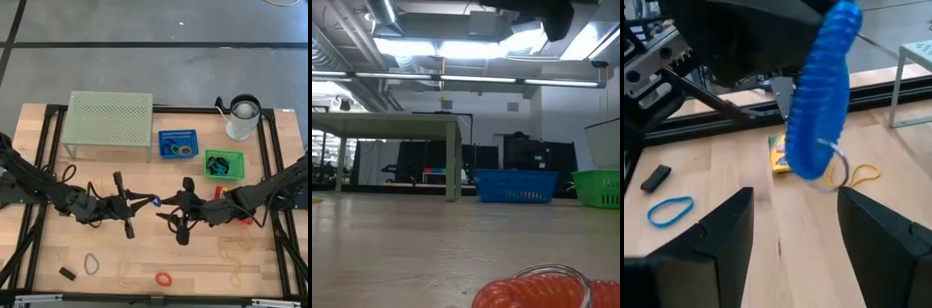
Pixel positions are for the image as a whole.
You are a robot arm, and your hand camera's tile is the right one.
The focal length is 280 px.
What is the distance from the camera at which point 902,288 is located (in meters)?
0.066

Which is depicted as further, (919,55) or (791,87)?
(791,87)

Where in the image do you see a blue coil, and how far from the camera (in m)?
[819,94], 0.086 m

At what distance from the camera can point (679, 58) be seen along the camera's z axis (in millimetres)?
149

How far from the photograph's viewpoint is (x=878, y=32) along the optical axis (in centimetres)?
358.5

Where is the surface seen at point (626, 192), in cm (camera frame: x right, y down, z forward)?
(-25.4, 6.5, 45.8)

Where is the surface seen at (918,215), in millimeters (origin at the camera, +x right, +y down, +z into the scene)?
(184, 80, 365)

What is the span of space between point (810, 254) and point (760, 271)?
0.063m

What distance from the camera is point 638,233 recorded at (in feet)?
1.263

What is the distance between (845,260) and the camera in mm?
324

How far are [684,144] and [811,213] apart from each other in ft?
0.994

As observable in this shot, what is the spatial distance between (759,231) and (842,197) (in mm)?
283

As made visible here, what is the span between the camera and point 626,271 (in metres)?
0.034

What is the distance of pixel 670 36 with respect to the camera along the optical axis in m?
0.137

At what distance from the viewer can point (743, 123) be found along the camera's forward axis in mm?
566

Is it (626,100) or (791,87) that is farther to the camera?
(791,87)

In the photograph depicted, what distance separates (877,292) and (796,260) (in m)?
0.268

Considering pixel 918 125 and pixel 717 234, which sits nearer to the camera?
pixel 717 234
